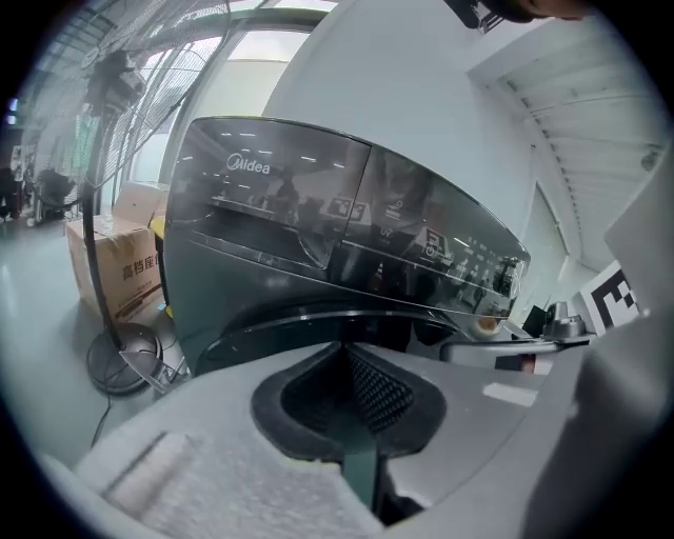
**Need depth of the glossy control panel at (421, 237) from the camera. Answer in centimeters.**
13.6 centimeters or so.

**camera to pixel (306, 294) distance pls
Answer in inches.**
Looks like 5.9 inches.

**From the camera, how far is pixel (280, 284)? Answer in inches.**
That's 5.7 inches.

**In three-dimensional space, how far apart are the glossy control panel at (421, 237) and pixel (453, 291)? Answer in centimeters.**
Straight line: 7.9 centimeters.

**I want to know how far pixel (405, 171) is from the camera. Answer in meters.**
0.118 meters, roughly.

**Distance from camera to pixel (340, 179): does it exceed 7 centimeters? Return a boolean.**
true

